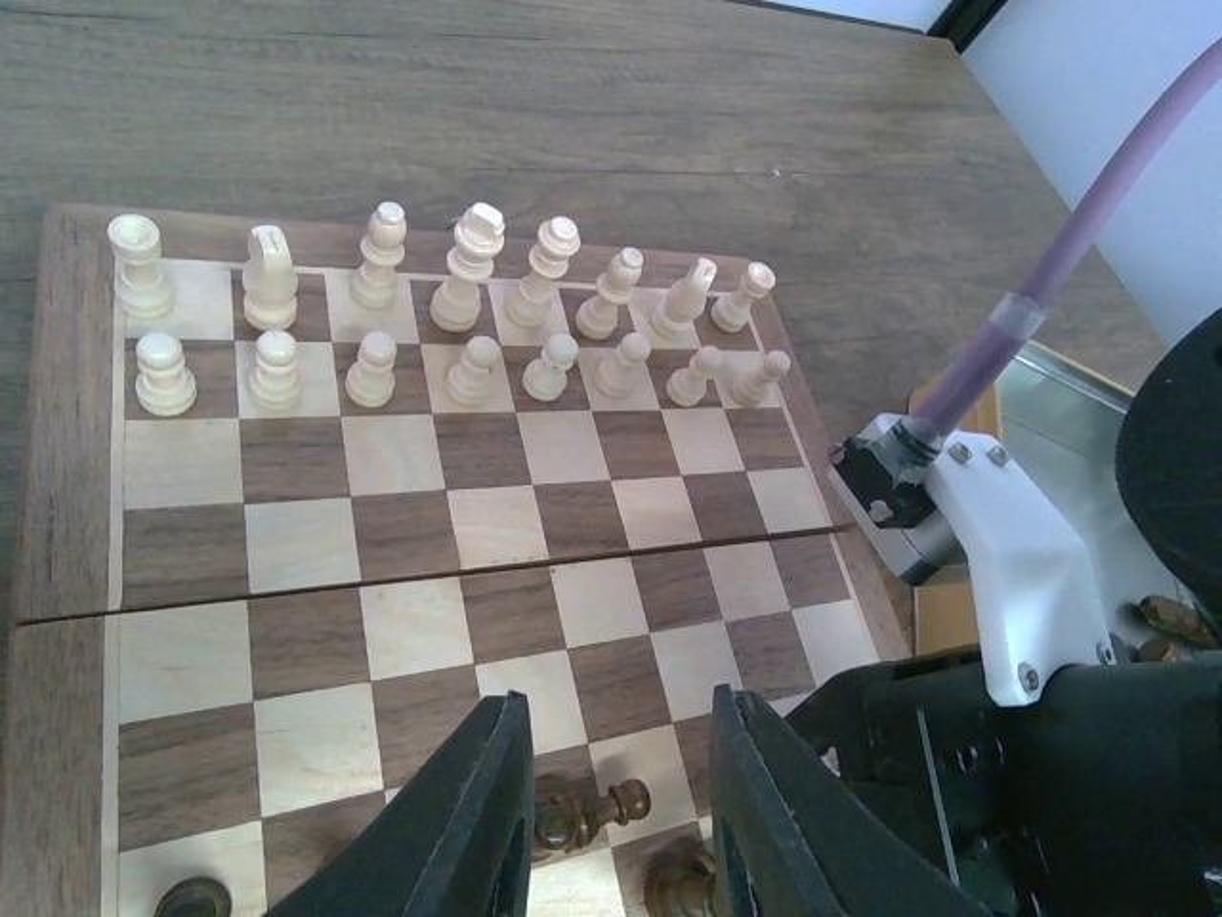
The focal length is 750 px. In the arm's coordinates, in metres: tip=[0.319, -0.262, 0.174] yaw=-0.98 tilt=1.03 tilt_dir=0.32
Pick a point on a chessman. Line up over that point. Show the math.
Chessman: at (270, 276)
Where the gripper would land: (426, 827)
Offset right in the image: about -0.072 m
Offset up in the image: about 0.149 m
Image right, in the arm's axes = (cos(yaw), sin(yaw)) = (cos(-0.98), sin(-0.98)) = (0.557, -0.830)
Image up, in the arm's axes = (-sin(yaw), cos(yaw)) = (0.830, 0.557)
Move = offset right * image right + offset up * image up = -0.072 * (0.557, -0.830) + 0.149 * (0.830, 0.557) = (0.084, 0.143) m
New position = tip + move = (0.319, -0.262) + (0.084, 0.143) = (0.403, -0.119) m
Distance to move = sqrt(0.084^2 + 0.143^2) = 0.166 m
Lined up already (within 0.02 m)? 0.166 >= 0.02, so no
